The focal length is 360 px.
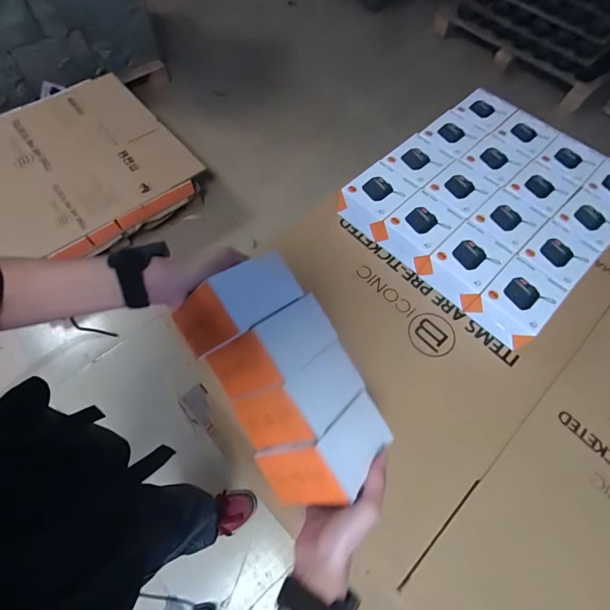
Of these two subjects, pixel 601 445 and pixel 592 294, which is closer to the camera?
pixel 601 445

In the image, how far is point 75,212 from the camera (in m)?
1.382

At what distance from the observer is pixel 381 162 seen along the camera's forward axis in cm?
67.0

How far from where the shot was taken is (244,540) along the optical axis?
111.1 centimetres

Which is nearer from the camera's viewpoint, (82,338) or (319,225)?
(319,225)

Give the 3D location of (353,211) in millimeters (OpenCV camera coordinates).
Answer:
(88, -170, 657)

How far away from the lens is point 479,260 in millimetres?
585

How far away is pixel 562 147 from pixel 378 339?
21.03 inches

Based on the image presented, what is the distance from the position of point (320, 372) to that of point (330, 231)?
386 millimetres

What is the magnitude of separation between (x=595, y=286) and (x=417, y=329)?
33.5cm

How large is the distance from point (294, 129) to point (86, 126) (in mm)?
1003

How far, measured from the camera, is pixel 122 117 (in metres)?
1.517

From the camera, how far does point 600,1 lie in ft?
5.315

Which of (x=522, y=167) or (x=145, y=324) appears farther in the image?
(x=145, y=324)

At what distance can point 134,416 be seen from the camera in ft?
4.037

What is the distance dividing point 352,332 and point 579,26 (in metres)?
2.140

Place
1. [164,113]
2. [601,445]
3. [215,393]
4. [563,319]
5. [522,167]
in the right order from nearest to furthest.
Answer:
[601,445], [563,319], [522,167], [215,393], [164,113]

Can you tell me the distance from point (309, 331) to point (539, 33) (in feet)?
7.610

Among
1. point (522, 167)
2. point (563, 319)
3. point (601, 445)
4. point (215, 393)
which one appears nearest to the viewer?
point (601, 445)

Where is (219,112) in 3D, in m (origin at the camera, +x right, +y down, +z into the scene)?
(-0.466, -1.045, 1.961)

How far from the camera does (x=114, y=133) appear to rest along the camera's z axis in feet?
4.959

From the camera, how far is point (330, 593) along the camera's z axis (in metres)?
0.299

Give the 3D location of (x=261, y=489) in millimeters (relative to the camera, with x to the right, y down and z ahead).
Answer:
(-140, 596, 1165)
